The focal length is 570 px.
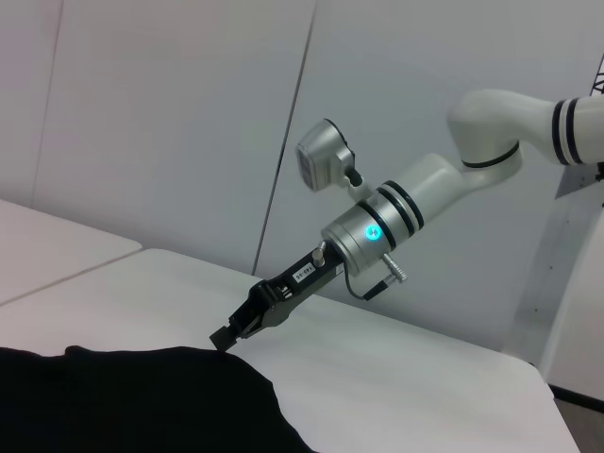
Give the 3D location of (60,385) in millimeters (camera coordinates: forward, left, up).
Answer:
(442, 178, -119)

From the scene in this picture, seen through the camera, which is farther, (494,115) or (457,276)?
(457,276)

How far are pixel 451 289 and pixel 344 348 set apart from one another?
22.9 cm

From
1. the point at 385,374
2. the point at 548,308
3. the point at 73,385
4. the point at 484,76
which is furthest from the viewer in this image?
the point at 548,308

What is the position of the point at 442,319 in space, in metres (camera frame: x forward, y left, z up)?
(0.824, -0.209, -0.129)

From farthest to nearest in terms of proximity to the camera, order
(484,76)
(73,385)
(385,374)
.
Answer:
(484,76)
(385,374)
(73,385)

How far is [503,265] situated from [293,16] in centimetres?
44.9

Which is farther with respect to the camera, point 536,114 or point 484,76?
point 484,76

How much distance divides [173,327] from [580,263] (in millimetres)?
1736

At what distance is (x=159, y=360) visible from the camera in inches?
20.53

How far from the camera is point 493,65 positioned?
2.501 ft

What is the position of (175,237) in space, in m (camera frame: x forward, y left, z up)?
(0.886, 0.185, -0.012)

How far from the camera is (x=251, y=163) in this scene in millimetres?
844

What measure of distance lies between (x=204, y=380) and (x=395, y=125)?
0.459m

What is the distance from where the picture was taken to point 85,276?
0.685m

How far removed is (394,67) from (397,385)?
16.75 inches

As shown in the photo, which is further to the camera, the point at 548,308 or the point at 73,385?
the point at 548,308

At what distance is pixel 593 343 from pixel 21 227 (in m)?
1.971

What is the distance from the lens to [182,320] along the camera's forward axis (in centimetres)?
63.0

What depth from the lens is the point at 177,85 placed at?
2.754ft

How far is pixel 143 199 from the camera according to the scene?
883 mm

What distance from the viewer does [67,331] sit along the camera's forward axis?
54.1 centimetres

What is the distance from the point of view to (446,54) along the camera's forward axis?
0.770 metres
